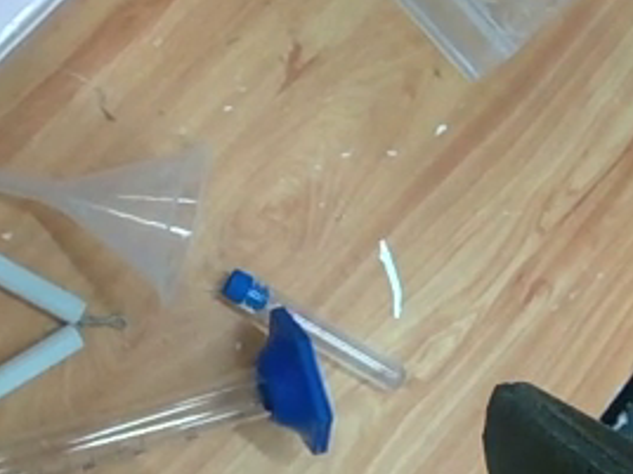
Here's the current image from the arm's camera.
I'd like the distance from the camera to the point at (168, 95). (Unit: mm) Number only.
425
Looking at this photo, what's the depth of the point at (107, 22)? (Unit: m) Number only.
0.421
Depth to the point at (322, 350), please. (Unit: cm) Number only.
42.6
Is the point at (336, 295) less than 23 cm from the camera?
No.
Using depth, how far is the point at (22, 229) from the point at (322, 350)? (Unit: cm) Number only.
13.2
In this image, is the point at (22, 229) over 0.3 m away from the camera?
Yes.
